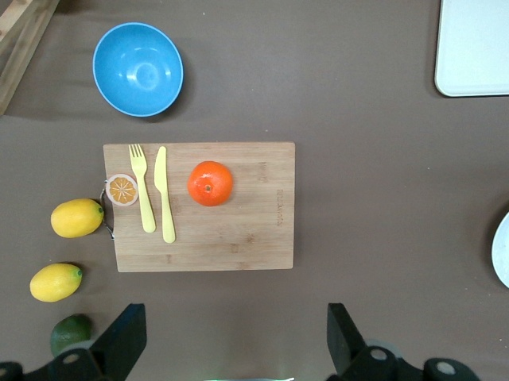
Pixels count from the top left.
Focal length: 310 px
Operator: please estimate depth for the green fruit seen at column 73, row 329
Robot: 566 millimetres.
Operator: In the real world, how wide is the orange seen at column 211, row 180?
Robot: 72 millimetres.
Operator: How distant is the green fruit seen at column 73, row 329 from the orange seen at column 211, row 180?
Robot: 390 millimetres.
